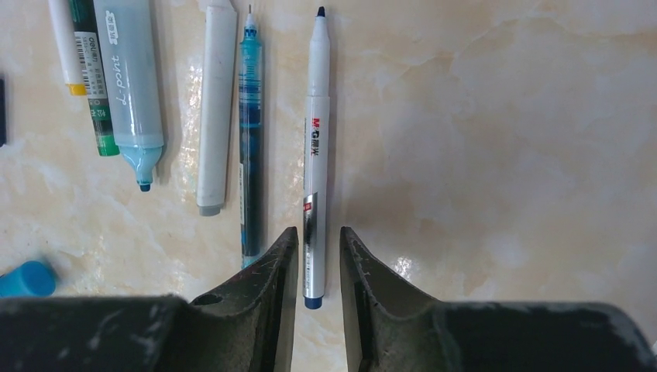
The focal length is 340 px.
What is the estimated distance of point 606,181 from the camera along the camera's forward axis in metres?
0.123

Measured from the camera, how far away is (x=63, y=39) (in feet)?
0.513

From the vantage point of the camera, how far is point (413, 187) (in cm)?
14.2

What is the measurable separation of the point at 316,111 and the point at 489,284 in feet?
0.346

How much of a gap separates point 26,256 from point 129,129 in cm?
15.3

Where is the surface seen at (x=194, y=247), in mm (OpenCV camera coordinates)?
(-74, 33, 184)

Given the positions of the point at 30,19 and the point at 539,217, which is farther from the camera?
the point at 30,19

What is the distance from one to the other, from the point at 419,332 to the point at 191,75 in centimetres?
15.2

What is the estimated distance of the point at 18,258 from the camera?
0.228 m

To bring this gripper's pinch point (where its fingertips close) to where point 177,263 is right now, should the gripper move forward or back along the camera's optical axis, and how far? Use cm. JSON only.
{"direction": "forward", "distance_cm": 4.1}

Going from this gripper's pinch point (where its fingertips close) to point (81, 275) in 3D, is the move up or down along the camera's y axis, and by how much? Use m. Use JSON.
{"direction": "down", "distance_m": 0.036}

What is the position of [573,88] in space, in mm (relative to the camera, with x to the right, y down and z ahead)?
(87, -35, 117)

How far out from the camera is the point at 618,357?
3.1cm

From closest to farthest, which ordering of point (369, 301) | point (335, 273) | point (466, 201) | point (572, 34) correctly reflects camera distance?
point (369, 301) → point (572, 34) → point (466, 201) → point (335, 273)

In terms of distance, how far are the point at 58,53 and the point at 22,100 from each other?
4.1 cm

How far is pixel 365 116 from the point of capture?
13.9 cm

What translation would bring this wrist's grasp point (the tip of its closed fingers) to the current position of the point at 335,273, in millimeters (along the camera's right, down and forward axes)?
(7, 21, 15)

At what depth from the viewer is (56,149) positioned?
0.190 m

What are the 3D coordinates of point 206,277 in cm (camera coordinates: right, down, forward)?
(-6.9, 5.0, 18.8)

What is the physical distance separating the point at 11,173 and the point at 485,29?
27.2cm

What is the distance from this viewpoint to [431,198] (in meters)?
0.141

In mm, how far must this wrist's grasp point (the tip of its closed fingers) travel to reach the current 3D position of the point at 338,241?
13

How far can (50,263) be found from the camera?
22.1 cm

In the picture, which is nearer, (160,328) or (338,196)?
(160,328)

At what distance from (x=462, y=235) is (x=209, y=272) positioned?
0.437 feet

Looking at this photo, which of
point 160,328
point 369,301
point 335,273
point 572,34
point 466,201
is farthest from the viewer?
point 335,273

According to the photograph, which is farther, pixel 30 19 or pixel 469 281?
pixel 30 19
